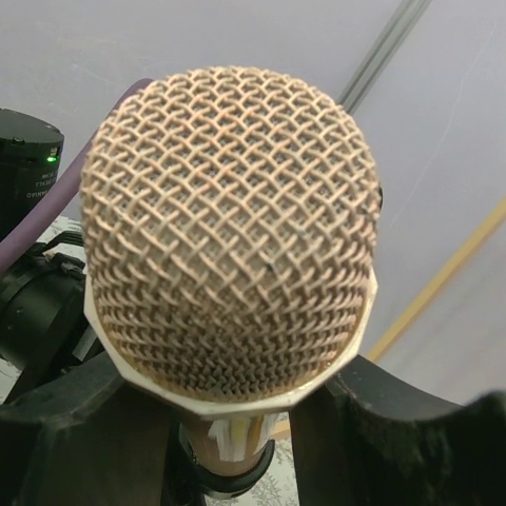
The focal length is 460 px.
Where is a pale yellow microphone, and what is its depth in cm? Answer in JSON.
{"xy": [231, 192], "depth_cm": 6.3}
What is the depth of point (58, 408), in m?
0.069
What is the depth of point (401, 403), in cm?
6.9
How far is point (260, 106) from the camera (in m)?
0.068
